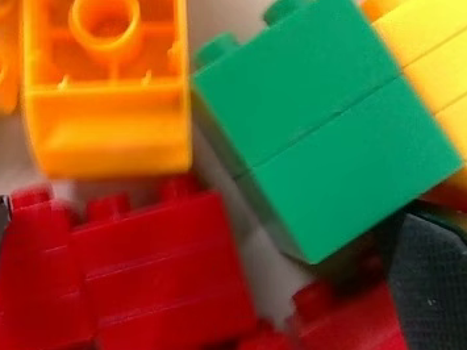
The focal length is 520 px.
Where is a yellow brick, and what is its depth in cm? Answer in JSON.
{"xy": [449, 73], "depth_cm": 8.8}
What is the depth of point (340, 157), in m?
0.09
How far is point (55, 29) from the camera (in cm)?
9.8
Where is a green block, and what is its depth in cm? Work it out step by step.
Location: (265, 92)
Edges: (260, 35), (317, 125)
Span in pixels = √((317 − 260)² + (125 − 35)²) = 107 px
Real span ≈ 1.8 cm
Distance from the camera = focal length × real span / span in pixels = 520 × 1.8 / 107 = 8.7 cm
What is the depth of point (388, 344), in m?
0.09
